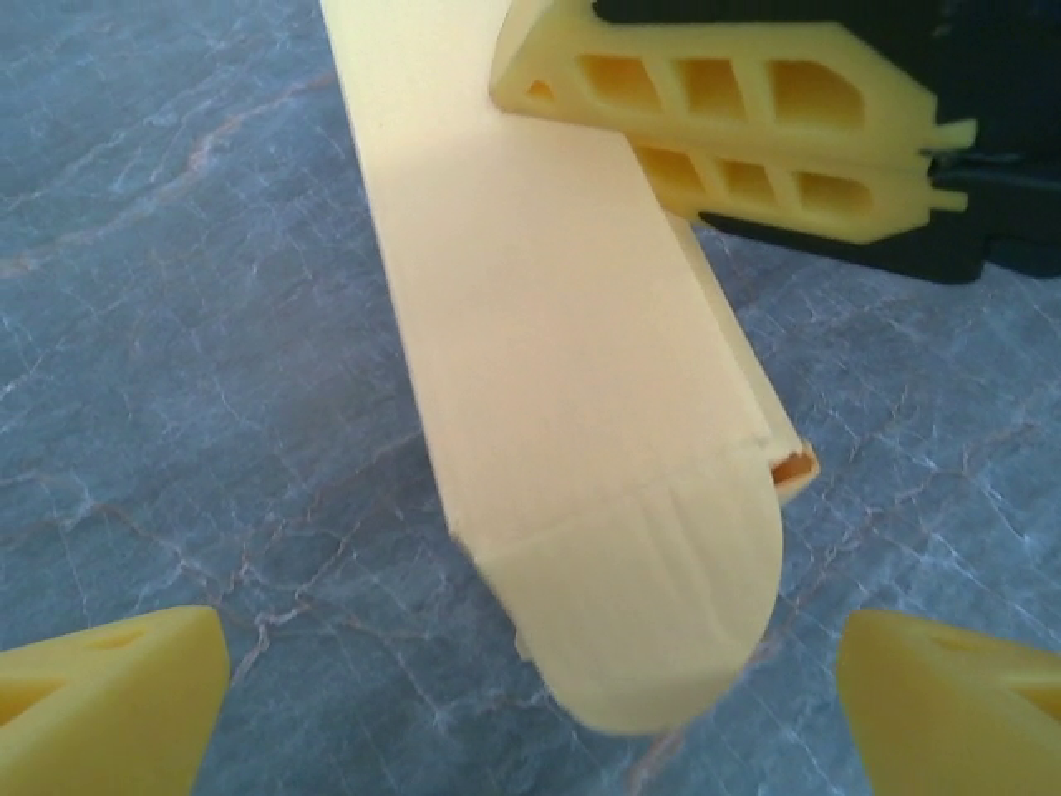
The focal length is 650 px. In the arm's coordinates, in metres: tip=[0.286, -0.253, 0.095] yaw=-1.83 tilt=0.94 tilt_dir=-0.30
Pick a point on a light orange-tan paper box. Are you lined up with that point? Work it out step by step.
Light orange-tan paper box: at (614, 440)
Where the gripper would land, going straight down: (530, 640)
Offset right in the image ≈ 0.008 m
Offset up in the image ≈ 0.019 m
Image right, in the arm's axes = (cos(yaw), sin(yaw)) = (cos(-1.83), sin(-1.83)) = (-0.256, -0.967)
Image up, in the arm's axes = (-sin(yaw), cos(yaw)) = (0.967, -0.256)
Move = offset right * image right + offset up * image up = 0.008 * (-0.256, -0.967) + 0.019 * (0.967, -0.256) = (0.016, -0.013) m
Target = tip + move = (0.286, -0.253) + (0.016, -0.013) = (0.302, -0.266) m
Distance to move = sqrt(0.016^2 + (-0.013)^2) = 0.021 m
Lined up (within 0.02 m)? 0.021 >= 0.02, so no
